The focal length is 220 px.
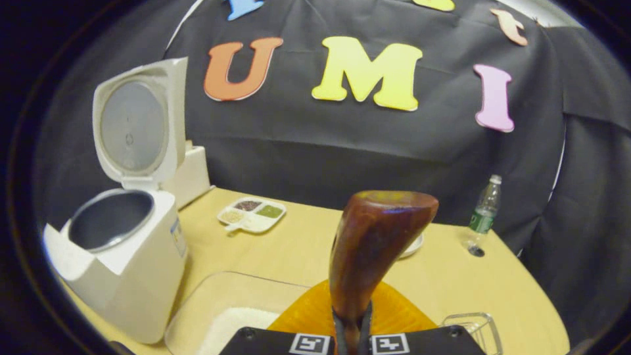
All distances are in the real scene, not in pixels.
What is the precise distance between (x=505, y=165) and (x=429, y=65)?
0.52 metres

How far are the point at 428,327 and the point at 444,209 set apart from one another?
0.73m

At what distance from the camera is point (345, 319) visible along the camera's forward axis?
0.268 ft

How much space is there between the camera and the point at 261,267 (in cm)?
36.9

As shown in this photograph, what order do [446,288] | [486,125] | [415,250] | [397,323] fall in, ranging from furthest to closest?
[486,125] → [415,250] → [446,288] → [397,323]

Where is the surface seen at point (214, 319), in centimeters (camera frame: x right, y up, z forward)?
(-16.6, -23.1, 22.1)

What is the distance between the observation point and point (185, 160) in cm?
53.8

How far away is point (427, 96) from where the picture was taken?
601 millimetres

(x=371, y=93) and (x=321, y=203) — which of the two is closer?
(x=371, y=93)

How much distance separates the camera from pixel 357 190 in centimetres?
70.1

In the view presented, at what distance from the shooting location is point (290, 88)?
2.200 feet

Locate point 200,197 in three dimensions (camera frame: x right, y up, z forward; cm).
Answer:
(-40.3, -6.8, 65.8)

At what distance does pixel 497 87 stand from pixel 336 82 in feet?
2.05

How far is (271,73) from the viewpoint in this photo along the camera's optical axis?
666 millimetres

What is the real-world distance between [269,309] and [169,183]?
17.87 inches

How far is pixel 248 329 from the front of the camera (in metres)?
0.06

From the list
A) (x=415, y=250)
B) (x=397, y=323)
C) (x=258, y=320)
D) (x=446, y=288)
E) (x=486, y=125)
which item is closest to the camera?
(x=397, y=323)

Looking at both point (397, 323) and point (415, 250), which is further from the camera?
point (415, 250)

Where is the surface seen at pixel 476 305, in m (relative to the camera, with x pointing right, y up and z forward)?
(0.285, -0.263, 0.231)

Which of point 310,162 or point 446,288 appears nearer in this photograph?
point 446,288

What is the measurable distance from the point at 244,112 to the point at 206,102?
0.19 metres

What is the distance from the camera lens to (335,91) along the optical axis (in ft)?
2.15

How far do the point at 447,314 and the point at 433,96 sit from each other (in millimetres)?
712
